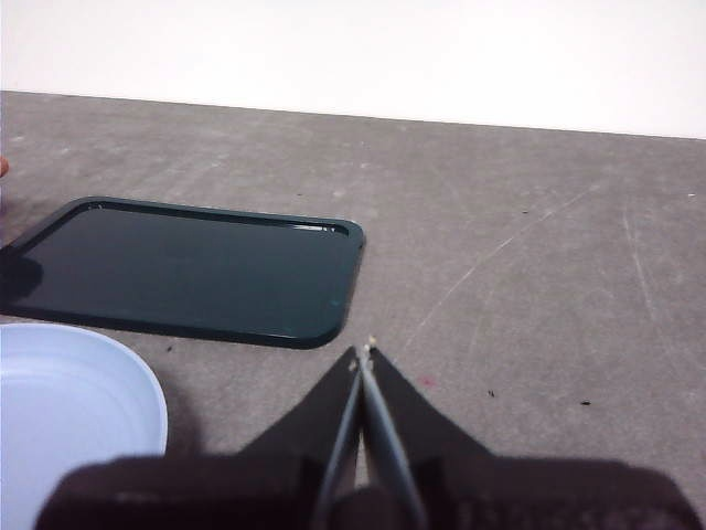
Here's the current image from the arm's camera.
distance from fingertips to the plate at <82, 400> - 221 mm.
